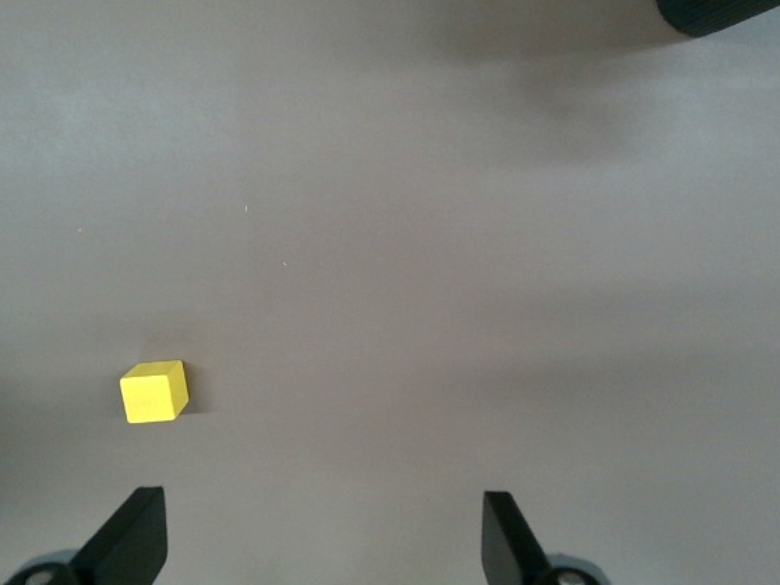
Tell me the sideways offset of the yellow block at pixel (155,386) relative to the end effector. Answer in inches.
left 7.7 inches
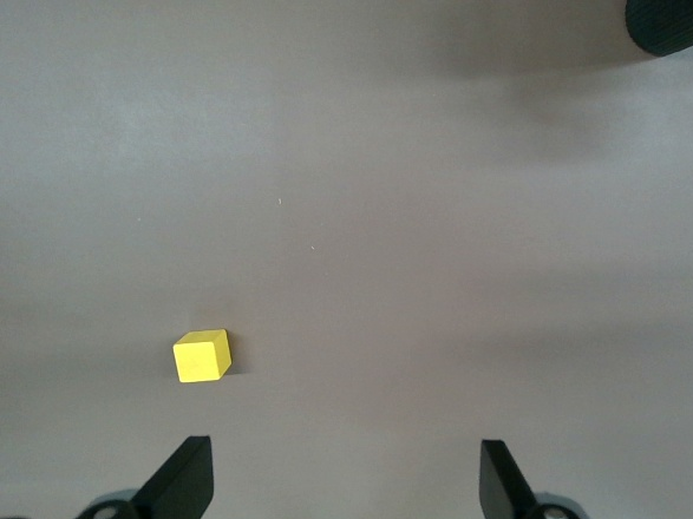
Tell me the sideways offset of the yellow block at pixel (201,353) relative to the end effector. Answer in inches.
left 7.8 inches
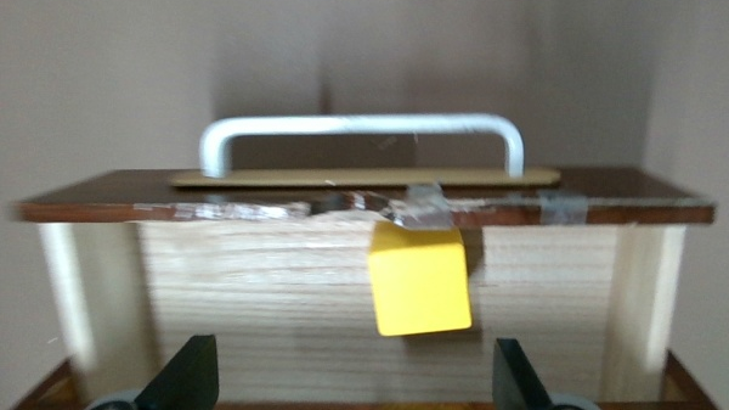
Tell me the sideways offset of the handle at pixel (214,142) relative to the end effector. Answer in inches.
left 3.2 inches
